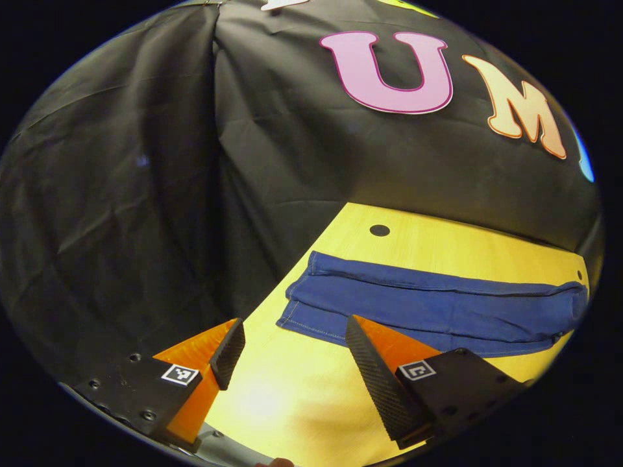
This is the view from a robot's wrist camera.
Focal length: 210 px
The distance from the camera to the point at (348, 391) is 7.8 inches.
The point at (365, 136) is at a depth of 19.1 inches.
The camera is separated from the point at (420, 128) by 15.5 inches.
